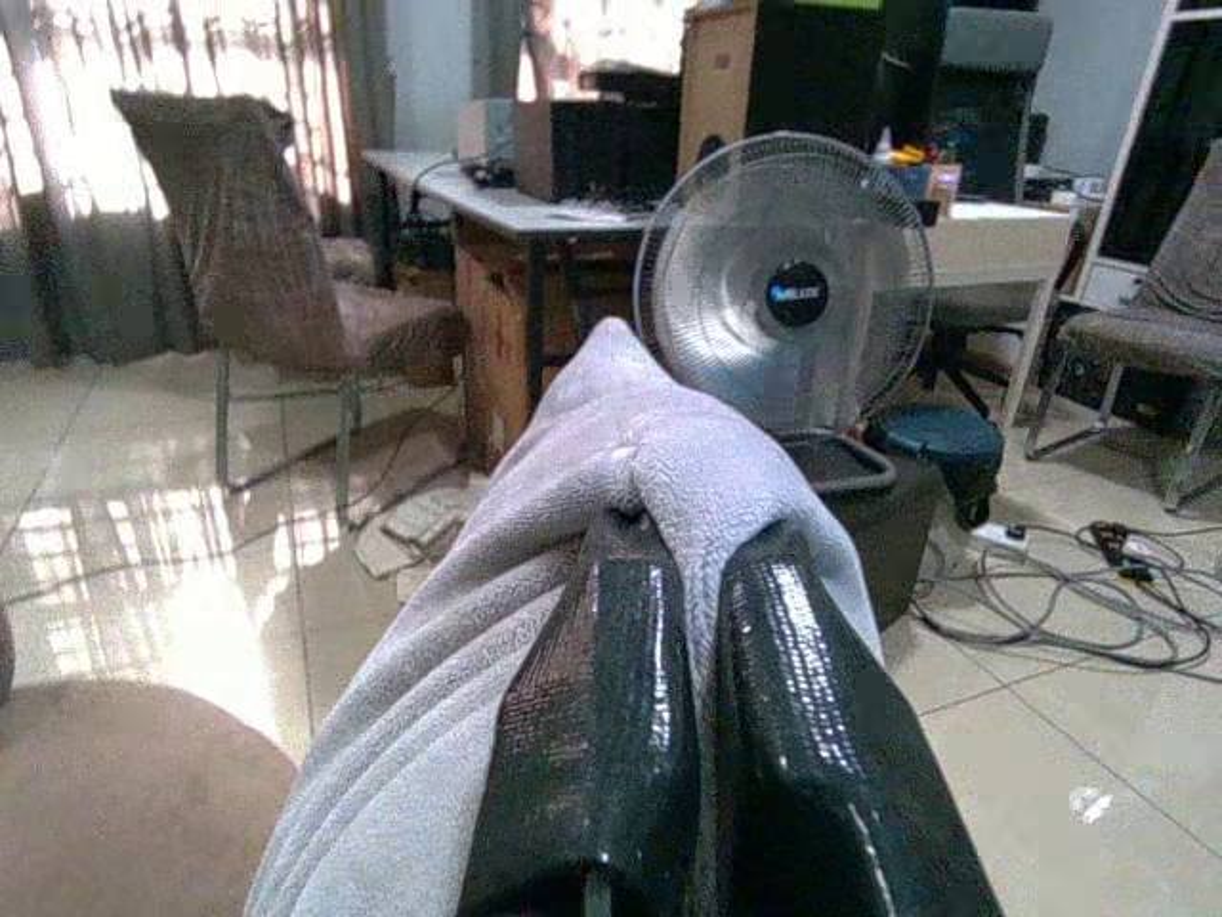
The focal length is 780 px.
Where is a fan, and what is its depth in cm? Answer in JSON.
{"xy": [787, 272], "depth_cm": 104.4}
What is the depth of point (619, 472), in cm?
9.6
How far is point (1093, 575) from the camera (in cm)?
146.6
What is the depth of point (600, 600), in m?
0.070
